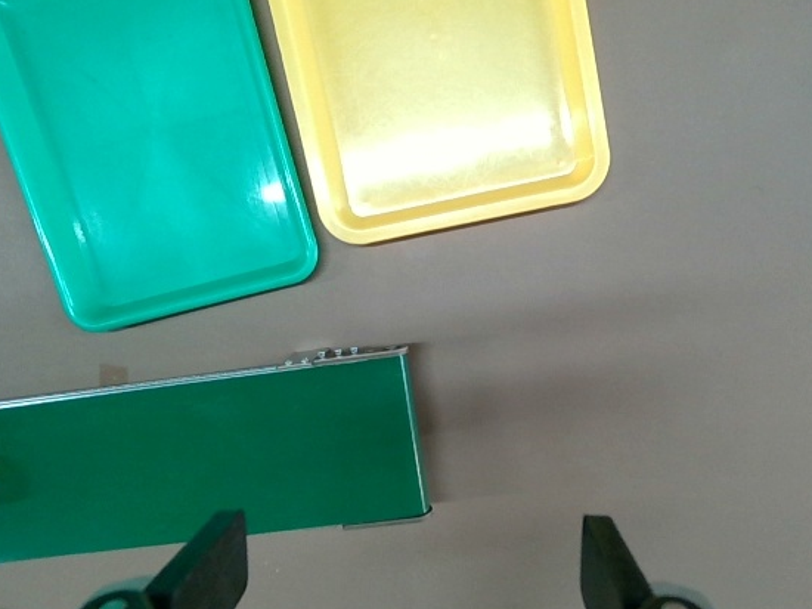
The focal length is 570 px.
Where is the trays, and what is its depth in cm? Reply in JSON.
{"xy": [143, 155], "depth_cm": 53.8}
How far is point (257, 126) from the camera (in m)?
0.53
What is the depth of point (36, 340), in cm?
57.1
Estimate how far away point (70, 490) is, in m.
0.52
